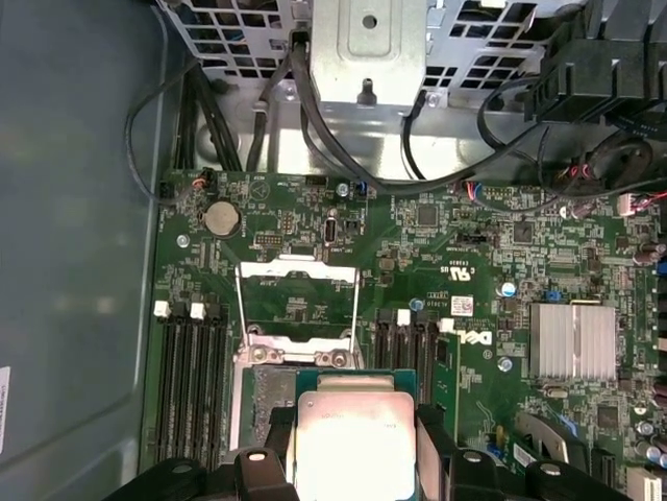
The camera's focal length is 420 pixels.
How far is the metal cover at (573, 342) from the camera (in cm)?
23.0
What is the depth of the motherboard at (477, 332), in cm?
24.7
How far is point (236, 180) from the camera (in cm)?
25.2
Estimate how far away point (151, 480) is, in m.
0.096
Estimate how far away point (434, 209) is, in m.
0.250
